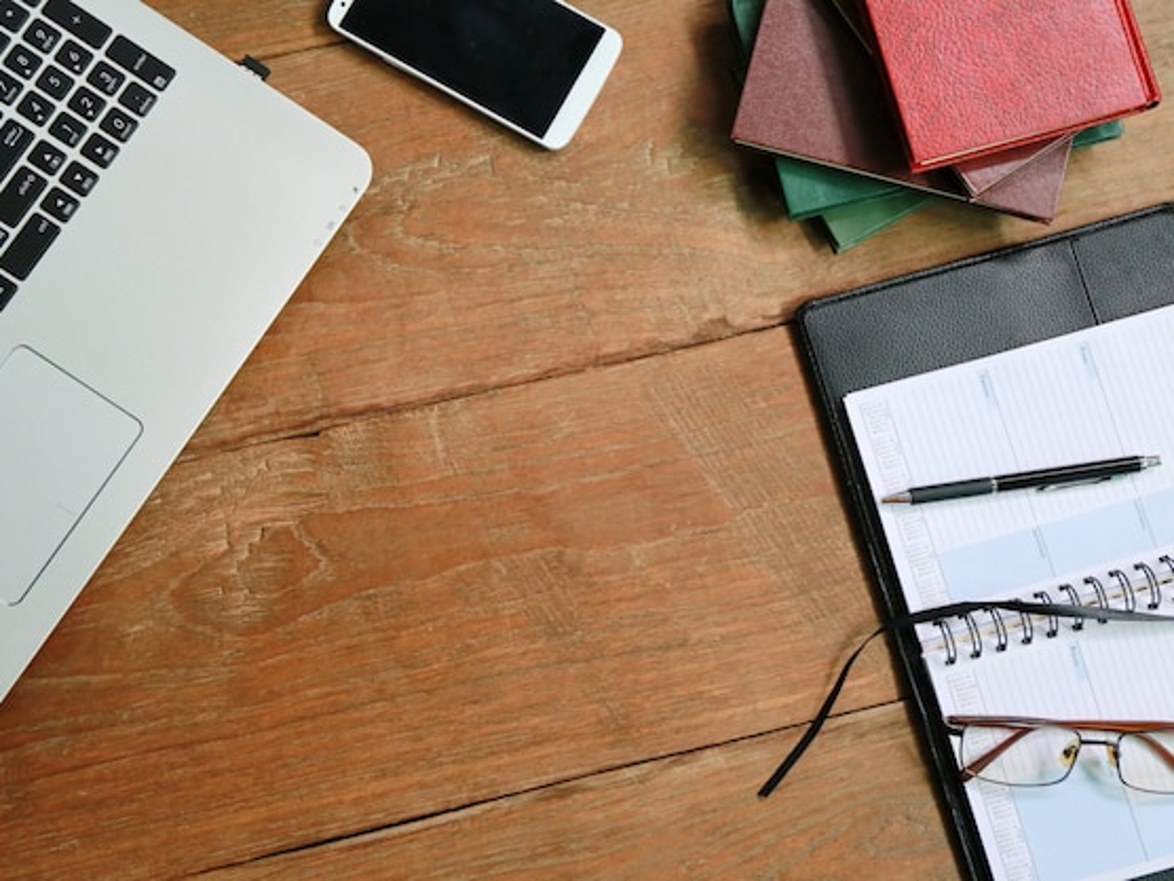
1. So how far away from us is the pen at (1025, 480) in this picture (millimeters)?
It's roughly 1013 mm from the lens.
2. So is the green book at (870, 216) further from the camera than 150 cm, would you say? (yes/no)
no
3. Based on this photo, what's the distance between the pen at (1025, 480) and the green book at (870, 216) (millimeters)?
That's roughly 155 mm.
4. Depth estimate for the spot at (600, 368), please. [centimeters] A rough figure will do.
Roughly 103 cm from the viewpoint.
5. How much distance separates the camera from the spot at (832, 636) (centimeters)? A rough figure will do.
About 103 cm.
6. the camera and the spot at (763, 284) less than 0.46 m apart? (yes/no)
no
